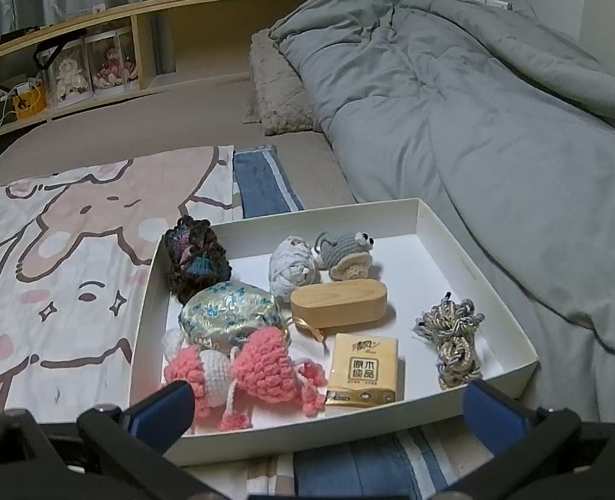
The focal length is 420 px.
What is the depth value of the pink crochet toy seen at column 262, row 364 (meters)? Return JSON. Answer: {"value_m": 0.305}
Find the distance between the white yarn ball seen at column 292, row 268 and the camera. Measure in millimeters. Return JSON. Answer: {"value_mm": 407}
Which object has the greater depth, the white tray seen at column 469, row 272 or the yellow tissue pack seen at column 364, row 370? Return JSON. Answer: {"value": "white tray"}
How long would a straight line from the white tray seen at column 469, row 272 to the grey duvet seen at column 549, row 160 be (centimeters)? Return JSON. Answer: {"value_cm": 15.7}
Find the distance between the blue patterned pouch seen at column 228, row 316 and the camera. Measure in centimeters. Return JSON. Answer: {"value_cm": 37.2}
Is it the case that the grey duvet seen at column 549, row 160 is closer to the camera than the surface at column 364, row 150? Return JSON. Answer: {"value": true}
